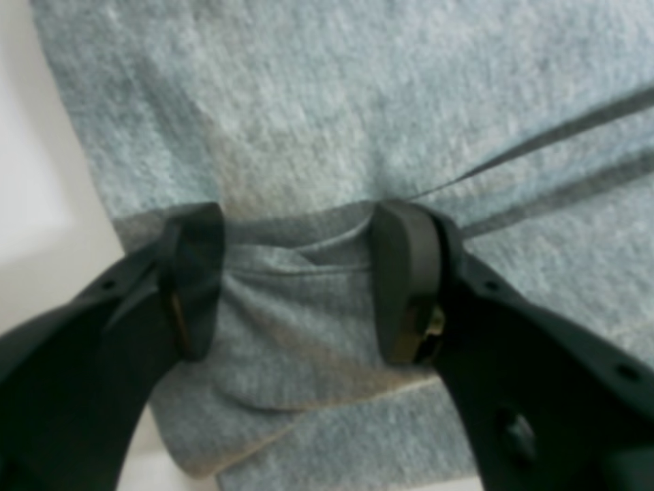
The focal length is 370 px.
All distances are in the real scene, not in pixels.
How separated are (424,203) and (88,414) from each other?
0.092 m

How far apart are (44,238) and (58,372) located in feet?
0.258

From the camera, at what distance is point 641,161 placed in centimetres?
10.8

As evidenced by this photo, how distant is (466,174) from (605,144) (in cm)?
3.9

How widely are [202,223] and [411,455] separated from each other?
9.5cm

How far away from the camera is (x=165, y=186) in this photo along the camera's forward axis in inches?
3.85

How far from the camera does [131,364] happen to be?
0.076m

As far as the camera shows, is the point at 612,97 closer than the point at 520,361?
No

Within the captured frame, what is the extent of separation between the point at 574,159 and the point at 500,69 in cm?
3.3

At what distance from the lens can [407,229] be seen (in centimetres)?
8.4

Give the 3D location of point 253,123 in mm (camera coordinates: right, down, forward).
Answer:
(-20, -32, 98)

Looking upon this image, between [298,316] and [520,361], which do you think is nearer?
[520,361]

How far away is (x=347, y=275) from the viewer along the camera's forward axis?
10.6 centimetres

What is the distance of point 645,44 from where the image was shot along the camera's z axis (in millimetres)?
112

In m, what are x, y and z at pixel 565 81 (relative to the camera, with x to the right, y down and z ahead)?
(0.069, -0.048, 0.111)

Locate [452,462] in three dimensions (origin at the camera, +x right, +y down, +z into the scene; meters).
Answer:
(0.039, 0.068, 0.117)

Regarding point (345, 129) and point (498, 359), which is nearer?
point (498, 359)

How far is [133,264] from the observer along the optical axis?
0.084 metres

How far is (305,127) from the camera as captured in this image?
0.327ft

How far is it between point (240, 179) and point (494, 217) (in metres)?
0.072

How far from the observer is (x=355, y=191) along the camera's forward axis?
104mm
